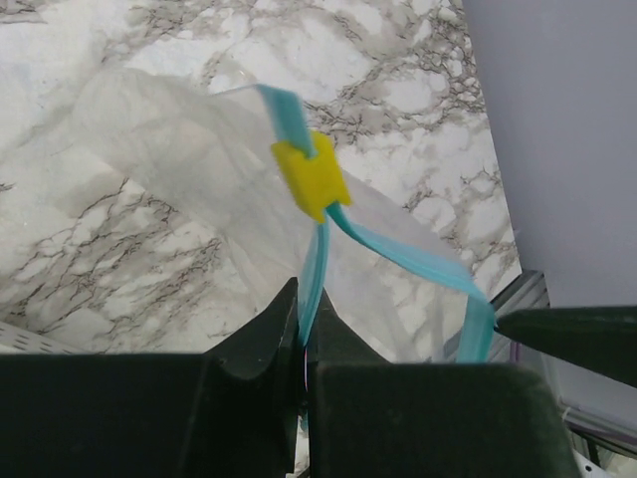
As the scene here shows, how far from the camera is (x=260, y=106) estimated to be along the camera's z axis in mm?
365

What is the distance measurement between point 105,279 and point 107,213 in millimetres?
52

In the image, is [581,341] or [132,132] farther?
[132,132]

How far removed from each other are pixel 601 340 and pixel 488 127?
50.6cm

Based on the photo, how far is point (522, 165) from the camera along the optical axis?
23.27 inches

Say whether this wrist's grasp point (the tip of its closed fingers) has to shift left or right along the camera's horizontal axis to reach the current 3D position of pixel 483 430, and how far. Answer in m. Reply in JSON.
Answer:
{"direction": "right", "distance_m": 0.019}

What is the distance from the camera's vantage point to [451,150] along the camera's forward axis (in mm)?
524

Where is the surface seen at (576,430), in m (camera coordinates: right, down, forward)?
(0.475, 0.348, 0.717)

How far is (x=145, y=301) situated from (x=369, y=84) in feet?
1.074

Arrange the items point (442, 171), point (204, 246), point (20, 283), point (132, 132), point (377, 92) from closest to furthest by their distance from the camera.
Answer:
point (20, 283) < point (132, 132) < point (204, 246) < point (377, 92) < point (442, 171)

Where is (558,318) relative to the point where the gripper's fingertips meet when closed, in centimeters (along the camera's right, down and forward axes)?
(8.6, 0.6, -2.0)

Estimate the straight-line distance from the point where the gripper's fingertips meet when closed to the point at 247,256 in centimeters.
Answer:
23.4

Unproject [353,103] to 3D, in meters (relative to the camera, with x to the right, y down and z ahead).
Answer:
(0.036, -0.156, 0.431)

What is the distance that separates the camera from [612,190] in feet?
1.691

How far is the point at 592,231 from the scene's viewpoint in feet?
1.841

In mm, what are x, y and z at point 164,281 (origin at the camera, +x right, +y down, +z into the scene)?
(-135, 32, 335)

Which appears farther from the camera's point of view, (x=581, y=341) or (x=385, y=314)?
(x=385, y=314)

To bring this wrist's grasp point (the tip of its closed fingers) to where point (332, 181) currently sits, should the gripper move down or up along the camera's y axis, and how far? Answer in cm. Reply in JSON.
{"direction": "up", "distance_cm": 3.6}

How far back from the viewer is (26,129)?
276 mm

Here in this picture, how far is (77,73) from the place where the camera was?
0.950 ft

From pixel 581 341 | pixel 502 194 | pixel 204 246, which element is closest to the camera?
pixel 581 341

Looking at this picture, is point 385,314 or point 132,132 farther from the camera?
point 385,314

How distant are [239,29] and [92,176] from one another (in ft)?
0.609

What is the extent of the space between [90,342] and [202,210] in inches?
5.47

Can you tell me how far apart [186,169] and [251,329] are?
27.4 cm

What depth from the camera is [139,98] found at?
0.313m

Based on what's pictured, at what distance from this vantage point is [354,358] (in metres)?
0.077
